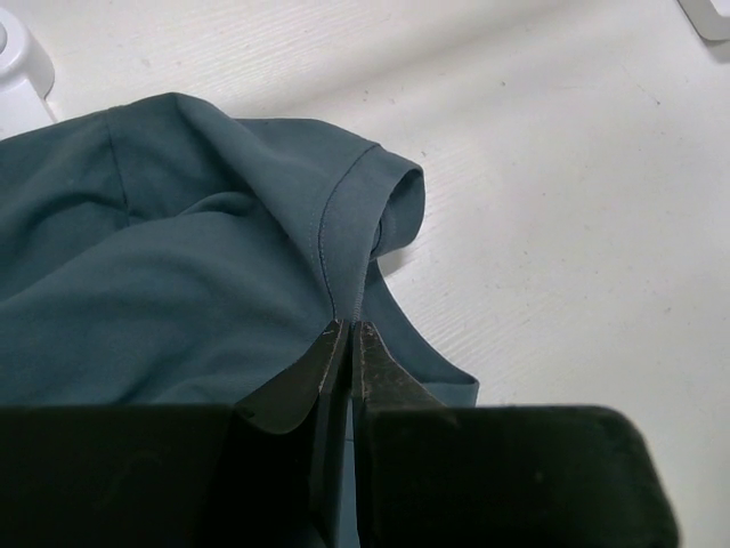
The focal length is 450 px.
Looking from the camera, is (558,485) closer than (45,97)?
Yes

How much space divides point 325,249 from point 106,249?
11.0 centimetres

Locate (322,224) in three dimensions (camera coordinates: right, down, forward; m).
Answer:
(-0.023, -0.028, 0.221)

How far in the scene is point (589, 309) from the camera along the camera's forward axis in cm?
29.0

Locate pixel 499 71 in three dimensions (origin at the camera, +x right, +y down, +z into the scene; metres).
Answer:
(0.096, -0.154, 0.327)

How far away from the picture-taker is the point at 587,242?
302mm

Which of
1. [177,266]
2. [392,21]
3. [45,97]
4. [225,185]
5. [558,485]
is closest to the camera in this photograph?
[558,485]

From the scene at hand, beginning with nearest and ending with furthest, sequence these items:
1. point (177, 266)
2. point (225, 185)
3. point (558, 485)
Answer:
point (558, 485), point (177, 266), point (225, 185)

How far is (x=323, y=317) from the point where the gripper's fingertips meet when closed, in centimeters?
8.5

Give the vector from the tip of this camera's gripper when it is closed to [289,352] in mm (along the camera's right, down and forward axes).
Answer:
(-34, 20, 78)

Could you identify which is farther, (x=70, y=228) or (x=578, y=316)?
(x=578, y=316)

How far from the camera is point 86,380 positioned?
8.29 inches

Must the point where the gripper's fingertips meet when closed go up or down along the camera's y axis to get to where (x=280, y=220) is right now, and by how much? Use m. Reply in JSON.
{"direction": "up", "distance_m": 0.046}

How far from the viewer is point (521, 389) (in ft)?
0.89

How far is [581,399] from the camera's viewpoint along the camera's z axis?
274mm

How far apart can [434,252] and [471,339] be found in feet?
0.19

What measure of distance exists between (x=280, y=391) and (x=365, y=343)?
3.6 cm

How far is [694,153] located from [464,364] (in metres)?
0.25

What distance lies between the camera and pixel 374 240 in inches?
9.24

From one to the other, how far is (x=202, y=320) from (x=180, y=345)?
0.053ft

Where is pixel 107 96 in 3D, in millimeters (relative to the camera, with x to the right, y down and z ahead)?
(-165, -116, 279)

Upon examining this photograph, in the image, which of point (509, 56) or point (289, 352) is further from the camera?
point (509, 56)

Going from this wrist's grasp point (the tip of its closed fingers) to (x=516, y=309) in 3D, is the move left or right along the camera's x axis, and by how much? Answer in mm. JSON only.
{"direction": "right", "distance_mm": 100}

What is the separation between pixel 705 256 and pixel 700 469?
0.14 metres

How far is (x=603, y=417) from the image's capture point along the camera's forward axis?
1.33 inches

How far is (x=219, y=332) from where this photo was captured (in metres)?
0.23

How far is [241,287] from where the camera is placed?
8.90 inches
